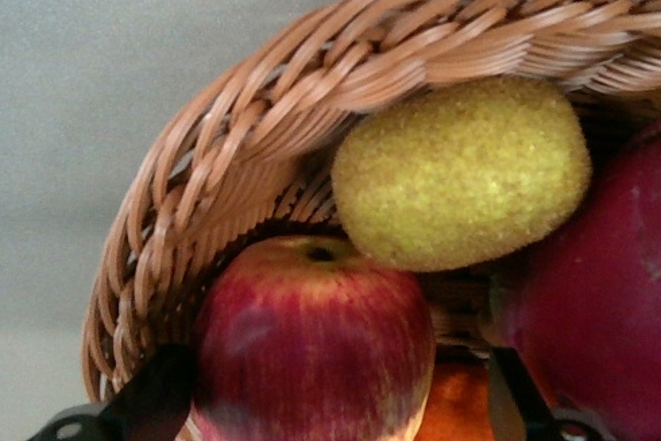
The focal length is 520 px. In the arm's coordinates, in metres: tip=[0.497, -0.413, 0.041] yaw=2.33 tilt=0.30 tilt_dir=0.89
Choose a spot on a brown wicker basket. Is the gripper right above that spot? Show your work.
Brown wicker basket: pixel (343, 68)
Spot straight below the gripper: (341, 378)
Error right in the image ≈ 0.006 m
Error up in the image ≈ 0.101 m
Image right, in the arm's axes = (cos(yaw), sin(yaw)) = (cos(2.33), sin(2.33)) = (-0.688, 0.725)
Image up, in the arm's axes = (-sin(yaw), cos(yaw)) = (-0.725, -0.688)
Move = error right * image right + error up * image up = 0.006 * (-0.688, 0.725) + 0.101 * (-0.725, -0.688) = (-0.077, -0.065) m
Goal = tip + move = (0.497, -0.413) + (-0.077, -0.065) = (0.420, -0.478) m
Length of the move = sqrt((-0.077)^2 + (-0.065)^2) = 0.101 m
Lined up (within 0.02 m)? 0.101 >= 0.02, so no
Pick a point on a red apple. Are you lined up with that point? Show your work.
Red apple: pixel (309, 358)
Spot straight below the gripper: (341, 378)
Error right in the image ≈ -0.006 m
Error up in the image ≈ 0.033 m
Image right, in the arm's axes = (cos(yaw), sin(yaw)) = (cos(2.33), sin(2.33)) = (-0.688, 0.725)
Image up, in the arm's axes = (-sin(yaw), cos(yaw)) = (-0.725, -0.688)
Move = error right * image right + error up * image up = -0.006 * (-0.688, 0.725) + 0.033 * (-0.725, -0.688) = (-0.020, -0.027) m
Goal = tip + move = (0.497, -0.413) + (-0.020, -0.027) = (0.477, -0.440) m
Length of the move = sqrt((-0.020)^2 + (-0.027)^2) = 0.034 m
Lined up (within 0.02 m)? 0.034 >= 0.02, so no
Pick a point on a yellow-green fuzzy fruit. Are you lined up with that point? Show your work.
Yellow-green fuzzy fruit: pixel (462, 173)
Spot straight below the gripper: (341, 378)
Error right in the image ≈ 0.031 m
Error up in the image ≈ 0.077 m
Image right, in the arm's axes = (cos(yaw), sin(yaw)) = (cos(2.33), sin(2.33)) = (-0.688, 0.725)
Image up, in the arm's axes = (-sin(yaw), cos(yaw)) = (-0.725, -0.688)
Move = error right * image right + error up * image up = 0.031 * (-0.688, 0.725) + 0.077 * (-0.725, -0.688) = (-0.077, -0.031) m
Goal = tip + move = (0.497, -0.413) + (-0.077, -0.031) = (0.420, -0.444) m
Length of the move = sqrt((-0.077)^2 + (-0.031)^2) = 0.083 m
Lined up (within 0.02 m)? 0.083 >= 0.02, so no
